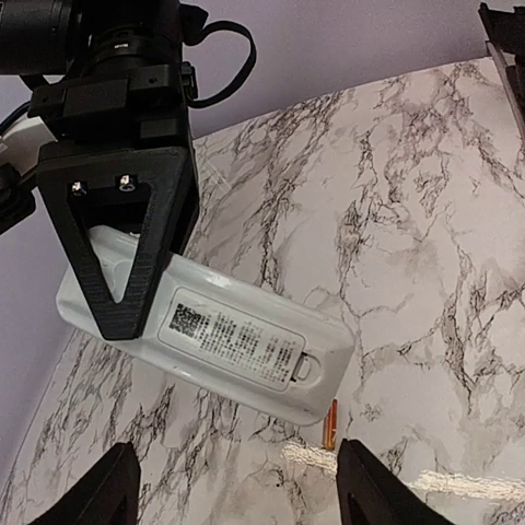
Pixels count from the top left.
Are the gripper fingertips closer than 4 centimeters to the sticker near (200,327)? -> nope
